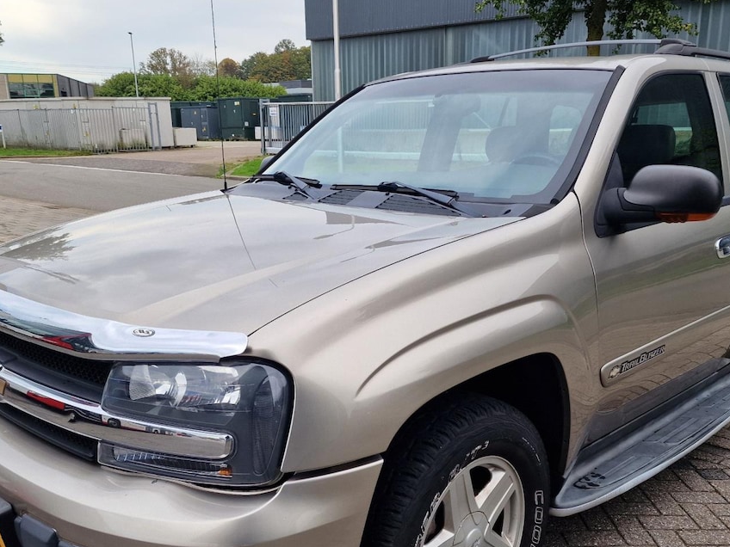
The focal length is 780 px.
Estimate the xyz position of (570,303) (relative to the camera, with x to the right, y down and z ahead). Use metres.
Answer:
(0.64, 0.09, 2.39)

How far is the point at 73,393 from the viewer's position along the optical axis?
6.39ft

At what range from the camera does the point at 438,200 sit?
2.73 meters

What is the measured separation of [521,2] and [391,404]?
692 inches

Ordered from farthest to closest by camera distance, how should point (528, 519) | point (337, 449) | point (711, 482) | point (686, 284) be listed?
point (711, 482) → point (686, 284) → point (528, 519) → point (337, 449)

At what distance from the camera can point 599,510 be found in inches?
127

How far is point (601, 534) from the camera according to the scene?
9.95ft

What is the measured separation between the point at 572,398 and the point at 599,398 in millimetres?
193

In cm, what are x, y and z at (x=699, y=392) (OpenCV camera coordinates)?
(153, 54, 346)

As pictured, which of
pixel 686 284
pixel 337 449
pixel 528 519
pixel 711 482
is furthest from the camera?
pixel 711 482

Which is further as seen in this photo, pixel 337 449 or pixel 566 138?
pixel 566 138

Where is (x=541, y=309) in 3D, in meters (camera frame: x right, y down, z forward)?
(0.53, 0.11, 2.28)

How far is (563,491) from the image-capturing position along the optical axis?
257 cm

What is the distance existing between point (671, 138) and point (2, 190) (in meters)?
18.0

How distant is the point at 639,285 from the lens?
268 cm

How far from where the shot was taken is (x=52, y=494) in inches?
73.9

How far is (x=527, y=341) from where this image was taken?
7.25ft

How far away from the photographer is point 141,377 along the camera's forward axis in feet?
5.94

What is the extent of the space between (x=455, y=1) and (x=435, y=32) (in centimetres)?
146

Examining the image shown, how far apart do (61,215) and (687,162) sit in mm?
12145

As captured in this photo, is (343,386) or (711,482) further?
(711,482)

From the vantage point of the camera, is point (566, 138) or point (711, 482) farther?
point (711, 482)

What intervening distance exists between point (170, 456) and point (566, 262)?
1334mm
